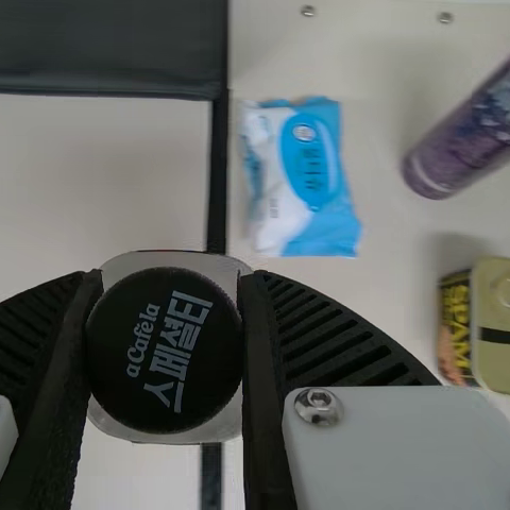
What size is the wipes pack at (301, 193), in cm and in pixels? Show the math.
Actual span ≈ 12.3 cm
Edge pixels: (292, 104), (308, 254)
Apparent span = √((308 − 292)² + (254 − 104)²) = 151 px
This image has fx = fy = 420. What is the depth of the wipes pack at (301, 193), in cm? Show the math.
Distance = focal length × actual span ÷ apparent span = 420 × 12.3 ÷ 151 = 34.2 cm
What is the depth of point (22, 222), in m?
0.361
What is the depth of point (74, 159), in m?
0.376
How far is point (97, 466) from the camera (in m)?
0.317
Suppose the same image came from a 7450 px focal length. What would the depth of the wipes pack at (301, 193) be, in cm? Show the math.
Distance = focal length × actual span ÷ apparent span = 7450 × 12.3 ÷ 151 = 606.9 cm
